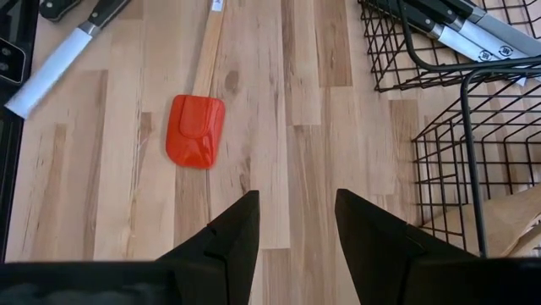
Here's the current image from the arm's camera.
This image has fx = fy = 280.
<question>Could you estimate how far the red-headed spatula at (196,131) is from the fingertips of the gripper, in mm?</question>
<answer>The separation between the fingertips and the red-headed spatula at (196,131) measures 237 mm.</answer>
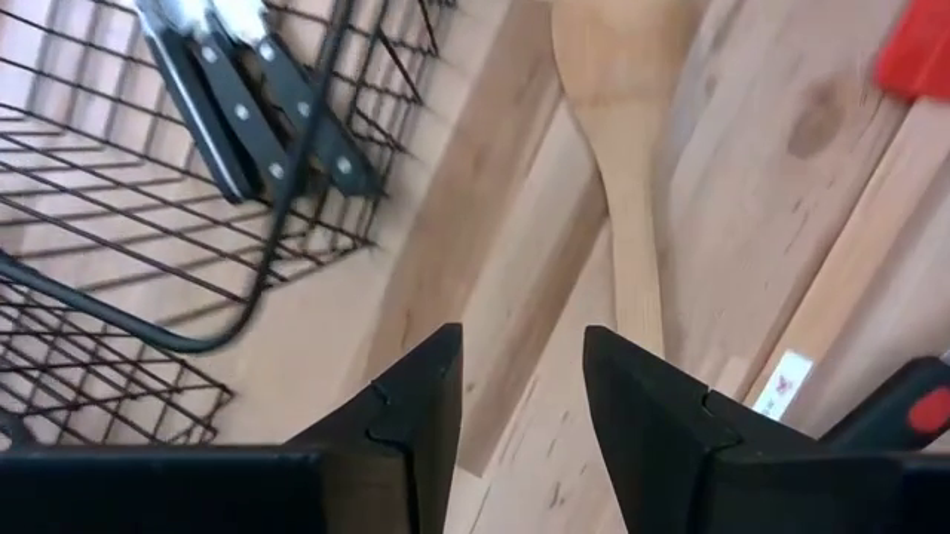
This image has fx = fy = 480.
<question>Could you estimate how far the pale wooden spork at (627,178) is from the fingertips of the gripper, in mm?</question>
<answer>The separation between the fingertips and the pale wooden spork at (627,178) measures 147 mm.</answer>
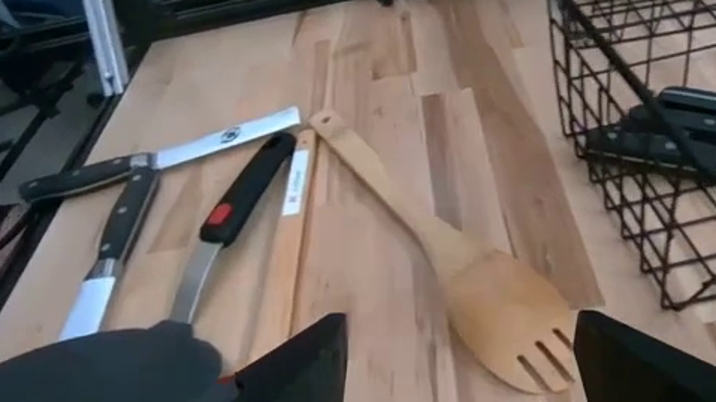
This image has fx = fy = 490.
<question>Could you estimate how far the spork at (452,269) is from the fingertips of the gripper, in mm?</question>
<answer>The separation between the fingertips and the spork at (452,269) measures 185 mm.</answer>
